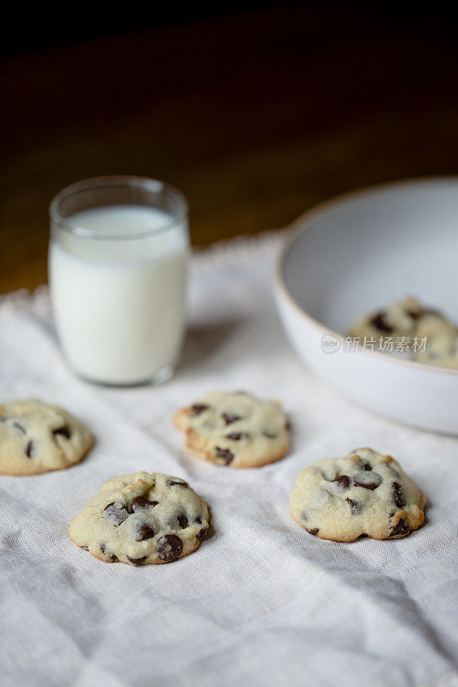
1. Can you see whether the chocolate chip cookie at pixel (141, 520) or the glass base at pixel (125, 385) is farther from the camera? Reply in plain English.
Looking at the chocolate chip cookie at pixel (141, 520) and the glass base at pixel (125, 385), the one further back is the glass base.
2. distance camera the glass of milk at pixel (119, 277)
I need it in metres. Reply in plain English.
The glass of milk at pixel (119, 277) lies at roughly 0.612 m from the camera.
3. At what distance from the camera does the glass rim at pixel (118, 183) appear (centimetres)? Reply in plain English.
The glass rim at pixel (118, 183) is at a depth of 64.7 cm.
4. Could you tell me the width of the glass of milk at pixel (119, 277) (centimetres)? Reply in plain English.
The span of the glass of milk at pixel (119, 277) from edge to edge is 6.7 cm.
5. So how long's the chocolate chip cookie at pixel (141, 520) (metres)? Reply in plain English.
Tip to tip, the chocolate chip cookie at pixel (141, 520) measures about 0.060 m.
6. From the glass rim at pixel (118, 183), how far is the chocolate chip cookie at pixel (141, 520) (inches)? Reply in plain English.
The glass rim at pixel (118, 183) and the chocolate chip cookie at pixel (141, 520) sit about 7.6 in from each other.
